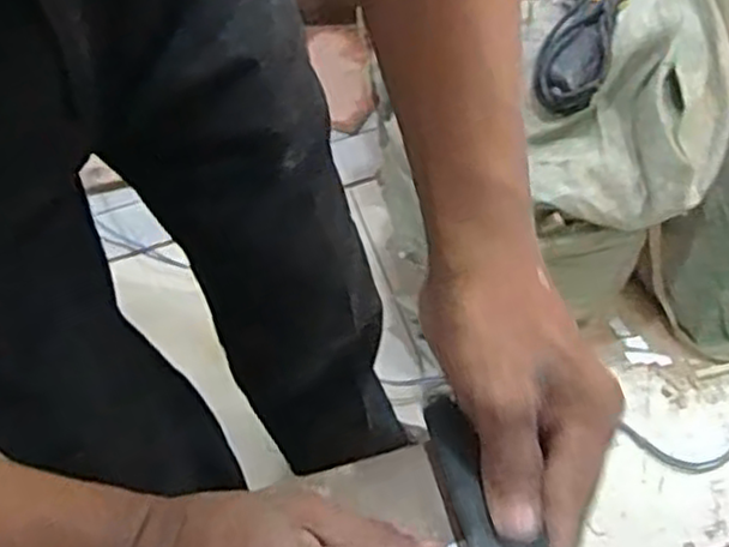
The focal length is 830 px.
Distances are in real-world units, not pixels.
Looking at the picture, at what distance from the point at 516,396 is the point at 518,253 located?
59 mm

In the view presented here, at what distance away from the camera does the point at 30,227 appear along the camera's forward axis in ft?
1.705

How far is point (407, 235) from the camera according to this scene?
3.454 ft

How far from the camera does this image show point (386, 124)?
41.72 inches

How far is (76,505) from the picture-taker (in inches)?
12.54

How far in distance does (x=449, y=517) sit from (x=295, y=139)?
0.964ft

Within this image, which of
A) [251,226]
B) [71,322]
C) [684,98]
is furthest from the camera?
[684,98]

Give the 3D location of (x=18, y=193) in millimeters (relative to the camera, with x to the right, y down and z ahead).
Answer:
(-205, -47, 512)

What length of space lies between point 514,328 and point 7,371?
0.317 metres

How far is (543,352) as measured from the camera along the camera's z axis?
0.330 m

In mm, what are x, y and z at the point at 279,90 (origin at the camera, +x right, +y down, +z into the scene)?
(-53, -116, 538)

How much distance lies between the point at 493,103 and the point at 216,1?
228 mm

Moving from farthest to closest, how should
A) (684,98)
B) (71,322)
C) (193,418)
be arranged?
(684,98)
(193,418)
(71,322)

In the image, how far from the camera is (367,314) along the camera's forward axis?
0.751 metres

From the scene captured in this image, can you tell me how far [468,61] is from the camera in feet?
1.106

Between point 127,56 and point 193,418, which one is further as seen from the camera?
point 193,418

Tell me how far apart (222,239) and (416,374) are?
56.2 cm

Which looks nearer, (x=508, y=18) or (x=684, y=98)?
(x=508, y=18)

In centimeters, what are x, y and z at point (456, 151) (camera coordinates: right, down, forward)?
(3.8, -5.0, 34.1)

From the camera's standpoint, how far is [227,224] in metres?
0.628

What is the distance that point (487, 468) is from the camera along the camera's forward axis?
1.107 ft

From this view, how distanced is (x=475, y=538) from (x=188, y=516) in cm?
11.7

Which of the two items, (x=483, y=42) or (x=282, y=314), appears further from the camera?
(x=282, y=314)
